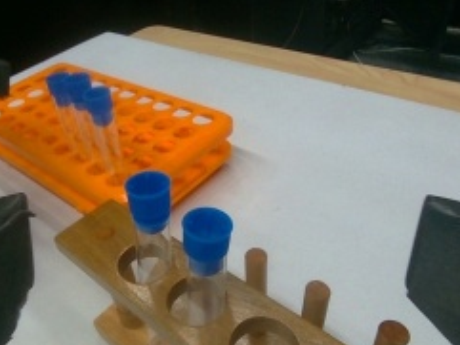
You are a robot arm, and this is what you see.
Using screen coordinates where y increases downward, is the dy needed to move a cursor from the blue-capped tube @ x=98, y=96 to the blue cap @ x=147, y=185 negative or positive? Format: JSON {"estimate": "positive"}
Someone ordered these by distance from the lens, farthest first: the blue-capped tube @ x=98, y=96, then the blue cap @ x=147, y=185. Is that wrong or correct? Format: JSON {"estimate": "correct"}
